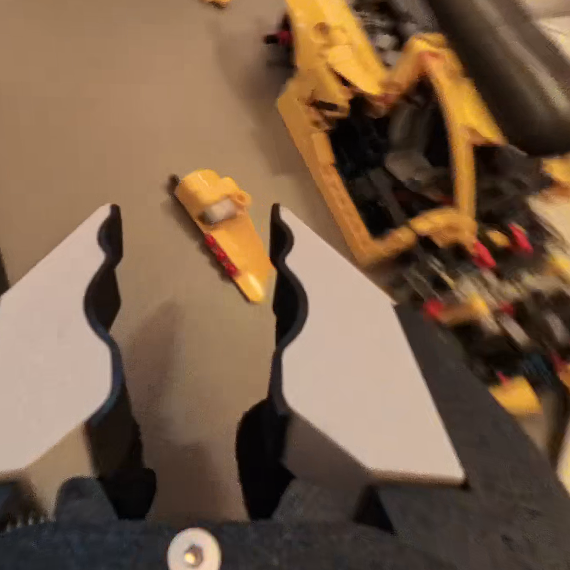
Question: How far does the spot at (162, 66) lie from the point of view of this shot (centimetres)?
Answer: 21 cm

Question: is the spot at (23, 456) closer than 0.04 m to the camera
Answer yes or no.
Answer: No

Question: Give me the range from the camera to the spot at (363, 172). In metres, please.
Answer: 0.24 m

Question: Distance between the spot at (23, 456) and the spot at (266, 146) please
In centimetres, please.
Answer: 20 cm

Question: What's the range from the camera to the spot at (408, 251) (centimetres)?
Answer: 22 cm

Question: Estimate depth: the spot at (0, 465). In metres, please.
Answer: 0.06 m

